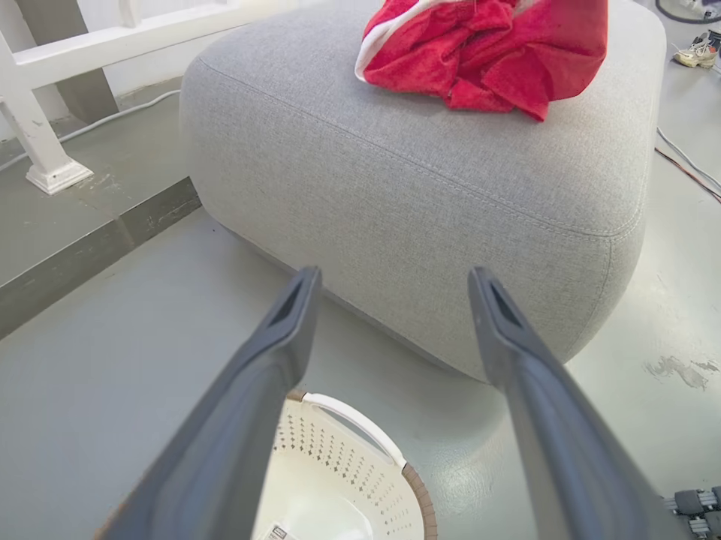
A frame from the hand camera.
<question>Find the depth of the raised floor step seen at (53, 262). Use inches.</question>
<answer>The camera is separated from the raised floor step seen at (53, 262) by 20.2 in.</answer>
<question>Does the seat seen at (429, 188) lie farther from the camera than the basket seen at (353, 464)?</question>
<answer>no</answer>
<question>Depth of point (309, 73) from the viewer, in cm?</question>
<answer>Seen from the camera, point (309, 73) lies at a depth of 36.5 cm.</answer>
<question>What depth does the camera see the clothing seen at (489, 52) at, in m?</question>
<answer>Seen from the camera, the clothing seen at (489, 52) lies at a depth of 0.301 m.</answer>
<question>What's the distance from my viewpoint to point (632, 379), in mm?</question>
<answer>The camera is separated from point (632, 379) by 558 mm.</answer>
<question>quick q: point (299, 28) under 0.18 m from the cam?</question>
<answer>no</answer>
